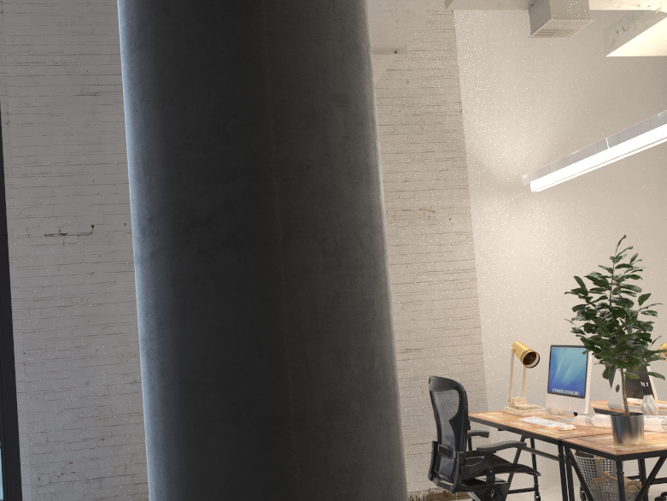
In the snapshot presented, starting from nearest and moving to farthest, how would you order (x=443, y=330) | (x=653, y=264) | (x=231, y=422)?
(x=231, y=422), (x=443, y=330), (x=653, y=264)

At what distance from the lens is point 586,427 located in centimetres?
454

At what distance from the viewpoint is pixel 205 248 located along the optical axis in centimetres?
134

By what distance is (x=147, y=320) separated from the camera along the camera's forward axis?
1.43 meters

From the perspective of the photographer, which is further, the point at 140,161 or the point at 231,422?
the point at 140,161

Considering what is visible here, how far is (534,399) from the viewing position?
20.4ft

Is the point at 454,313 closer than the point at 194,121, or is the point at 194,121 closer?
the point at 194,121

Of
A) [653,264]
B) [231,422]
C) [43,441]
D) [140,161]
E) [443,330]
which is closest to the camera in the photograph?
[231,422]

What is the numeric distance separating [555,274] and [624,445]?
105 inches

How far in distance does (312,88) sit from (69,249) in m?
4.62

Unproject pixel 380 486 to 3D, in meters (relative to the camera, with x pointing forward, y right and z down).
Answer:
(1.38, 0.09, 0.43)

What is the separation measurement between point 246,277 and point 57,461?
4.72 metres

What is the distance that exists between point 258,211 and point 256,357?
257 millimetres

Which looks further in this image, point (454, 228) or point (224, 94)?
point (454, 228)

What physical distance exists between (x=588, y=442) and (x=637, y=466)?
273 centimetres

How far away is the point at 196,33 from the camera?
1.38 meters

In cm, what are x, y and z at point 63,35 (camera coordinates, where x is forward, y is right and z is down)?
(575, -205, -163)

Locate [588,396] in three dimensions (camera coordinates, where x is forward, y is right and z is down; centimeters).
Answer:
(461, 154, 88)

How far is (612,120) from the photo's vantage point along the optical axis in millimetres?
6659

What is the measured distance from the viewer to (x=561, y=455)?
4201mm

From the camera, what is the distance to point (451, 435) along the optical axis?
4587 mm

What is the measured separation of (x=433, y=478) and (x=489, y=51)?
3609 millimetres

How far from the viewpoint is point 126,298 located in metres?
5.63
